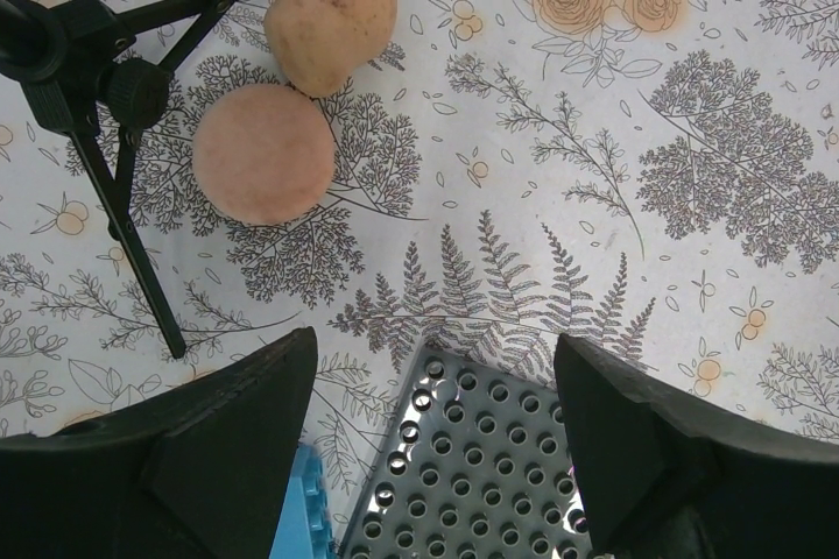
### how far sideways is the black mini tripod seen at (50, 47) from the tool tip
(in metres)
Should be 0.109 m to the left.

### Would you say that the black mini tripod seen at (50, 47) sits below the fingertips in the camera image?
No.

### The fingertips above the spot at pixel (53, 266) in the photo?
No.

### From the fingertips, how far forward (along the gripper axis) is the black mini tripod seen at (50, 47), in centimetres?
Approx. 6.1 cm.

